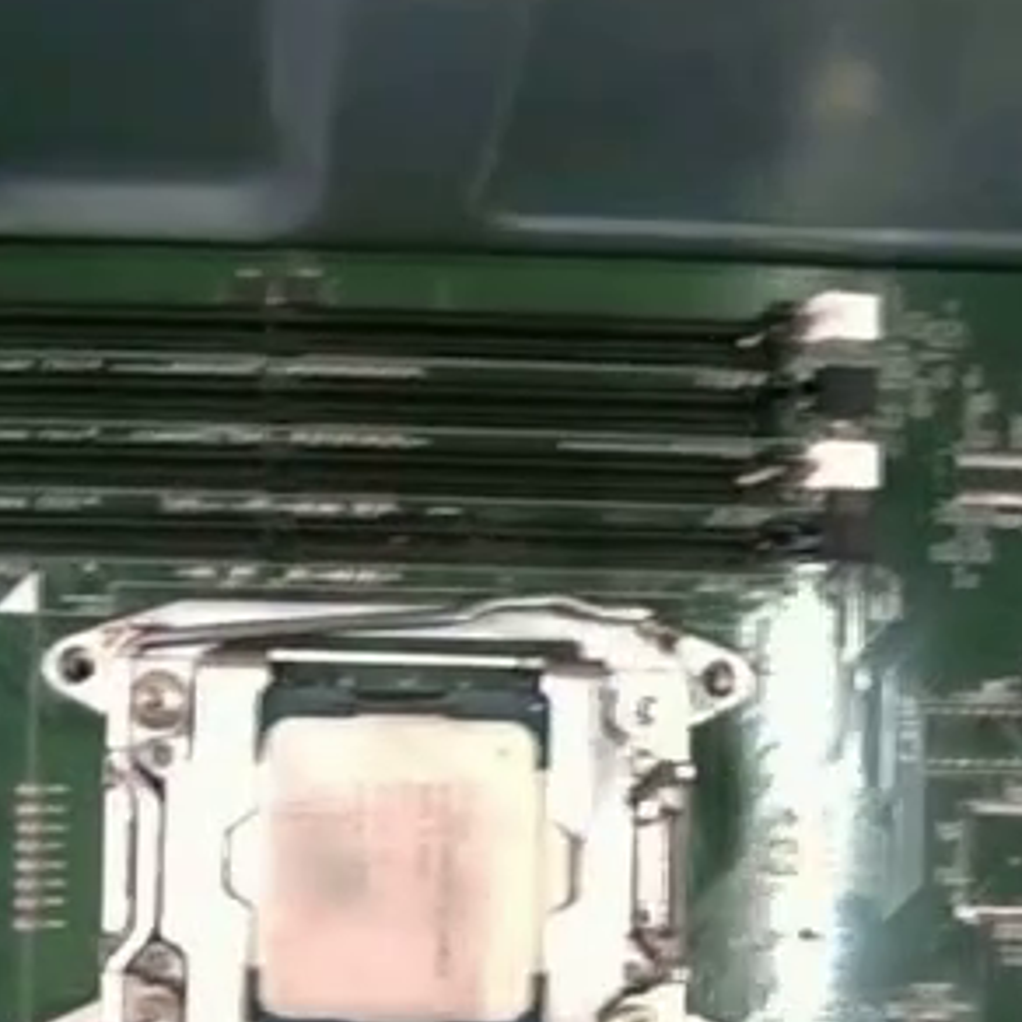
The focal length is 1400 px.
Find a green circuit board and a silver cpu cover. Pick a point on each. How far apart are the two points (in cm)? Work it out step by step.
Green circuit board: pixel (1009, 796), depth ≈ 20.6 cm
Silver cpu cover: pixel (397, 824), depth ≈ 19.5 cm
Gap in the image plane ≈ 9.2 cm
Depth gap = 20.6 - 19.5 = 1.1 cm
Distance = sqrt(gap in the image plane^2 + depth gap^2) = sqrt(9.2^2 + 1.1^2) = 9.3 cm
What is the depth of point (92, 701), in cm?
20.2
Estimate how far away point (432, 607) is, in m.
0.203
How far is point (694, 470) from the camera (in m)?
0.203
